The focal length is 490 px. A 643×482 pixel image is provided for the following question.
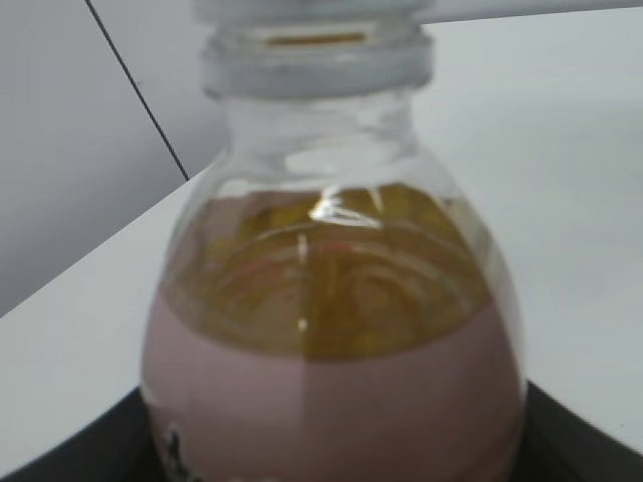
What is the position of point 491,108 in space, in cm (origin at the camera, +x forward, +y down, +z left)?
(44.8, -10.4, -15.4)

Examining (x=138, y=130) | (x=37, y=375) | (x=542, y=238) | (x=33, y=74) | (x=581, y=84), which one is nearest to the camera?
(x=542, y=238)

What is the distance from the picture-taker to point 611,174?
12.92 inches

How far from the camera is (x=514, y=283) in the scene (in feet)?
0.93

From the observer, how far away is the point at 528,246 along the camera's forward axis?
0.30 m

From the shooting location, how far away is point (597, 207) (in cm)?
30.9

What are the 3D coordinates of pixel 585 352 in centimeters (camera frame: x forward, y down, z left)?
(23.6, 6.1, -12.5)

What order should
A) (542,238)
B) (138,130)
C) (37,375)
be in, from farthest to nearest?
(138,130) > (37,375) > (542,238)

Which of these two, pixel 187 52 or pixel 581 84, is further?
pixel 187 52

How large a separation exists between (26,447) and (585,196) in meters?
0.38

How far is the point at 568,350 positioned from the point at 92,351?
0.31m

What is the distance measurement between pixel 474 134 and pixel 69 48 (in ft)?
1.40

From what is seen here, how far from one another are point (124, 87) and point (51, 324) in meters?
0.31

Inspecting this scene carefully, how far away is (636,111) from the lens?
0.37m

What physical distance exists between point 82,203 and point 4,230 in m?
0.08

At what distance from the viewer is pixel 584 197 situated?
0.32m

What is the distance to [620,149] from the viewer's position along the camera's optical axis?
34.6 cm

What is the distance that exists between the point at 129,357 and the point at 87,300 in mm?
100

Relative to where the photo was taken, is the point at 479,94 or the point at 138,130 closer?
the point at 479,94

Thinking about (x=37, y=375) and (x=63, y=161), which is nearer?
(x=37, y=375)

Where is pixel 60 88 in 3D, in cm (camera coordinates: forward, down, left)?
(53.4, -14.5, 27.9)

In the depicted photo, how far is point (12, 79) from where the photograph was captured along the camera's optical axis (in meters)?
0.50

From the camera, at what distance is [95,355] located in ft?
1.15
